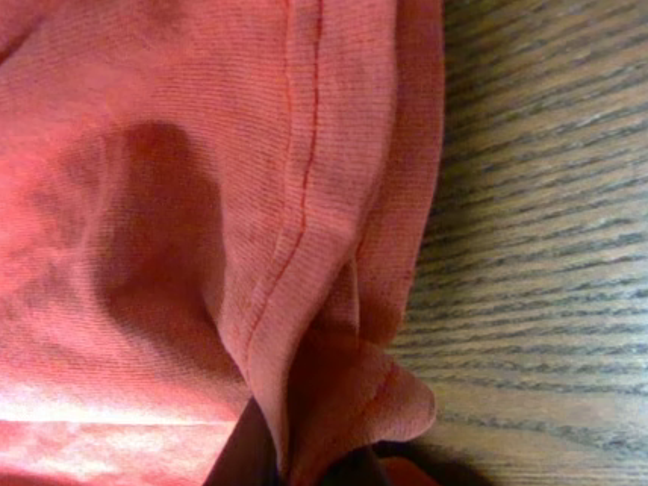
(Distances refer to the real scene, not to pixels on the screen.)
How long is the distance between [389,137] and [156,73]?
48mm

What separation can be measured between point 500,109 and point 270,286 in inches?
1.99

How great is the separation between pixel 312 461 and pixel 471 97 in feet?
0.20

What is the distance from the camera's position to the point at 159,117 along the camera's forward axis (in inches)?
3.88

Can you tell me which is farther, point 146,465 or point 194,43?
point 146,465

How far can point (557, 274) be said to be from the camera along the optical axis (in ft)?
0.28

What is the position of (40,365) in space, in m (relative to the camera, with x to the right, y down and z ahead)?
(-0.077, 0.033, 0.128)

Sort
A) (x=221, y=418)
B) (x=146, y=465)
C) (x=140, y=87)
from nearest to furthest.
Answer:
(x=140, y=87) < (x=221, y=418) < (x=146, y=465)

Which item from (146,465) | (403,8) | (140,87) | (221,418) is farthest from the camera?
(146,465)

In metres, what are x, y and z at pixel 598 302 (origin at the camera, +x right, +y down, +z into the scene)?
(0.046, 0.010, 0.086)

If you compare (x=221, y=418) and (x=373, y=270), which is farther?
(x=221, y=418)

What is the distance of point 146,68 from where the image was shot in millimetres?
93

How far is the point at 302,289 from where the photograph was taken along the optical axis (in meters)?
0.09

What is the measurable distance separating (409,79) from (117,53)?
56 mm

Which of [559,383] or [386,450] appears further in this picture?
[386,450]

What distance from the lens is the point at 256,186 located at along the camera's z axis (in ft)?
0.31

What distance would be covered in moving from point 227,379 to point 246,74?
6.6 cm

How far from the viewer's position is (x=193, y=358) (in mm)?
112

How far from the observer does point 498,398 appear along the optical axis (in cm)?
10.1

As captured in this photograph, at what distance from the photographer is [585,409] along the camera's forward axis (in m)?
0.10

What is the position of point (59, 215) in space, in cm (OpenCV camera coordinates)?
(-6.4, -0.7, 11.5)

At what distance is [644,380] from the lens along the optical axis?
0.09 metres

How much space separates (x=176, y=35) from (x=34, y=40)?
35 mm
